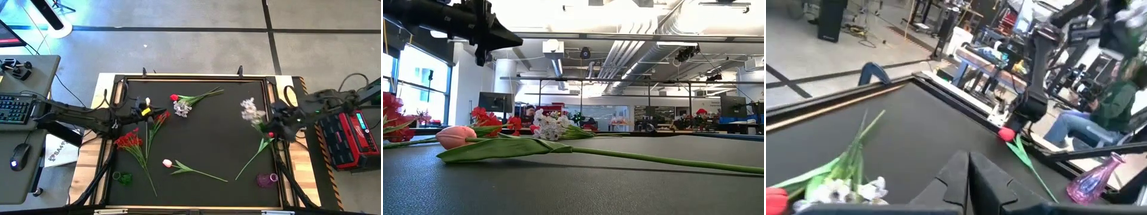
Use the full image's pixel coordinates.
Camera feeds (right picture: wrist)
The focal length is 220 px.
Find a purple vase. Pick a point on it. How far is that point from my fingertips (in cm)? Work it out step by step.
Where the fingertips would meet: pixel (969, 162), depth ≈ 11.0 cm
Purple vase: pixel (1094, 179), depth ≈ 53.2 cm
Forward = object depth - fingertip depth = 53.2 - 11.0 = 42.2 cm
Right of the fingertips ≈ 34.5 cm
Down from the fingertips ≈ 11.7 cm
Distance = √(forward² + right² + down²) = √(42.2² + 34.5² + 11.7²) = 55.7 cm
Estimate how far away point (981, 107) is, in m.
0.771
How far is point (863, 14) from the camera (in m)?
4.596
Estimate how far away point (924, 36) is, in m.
5.336
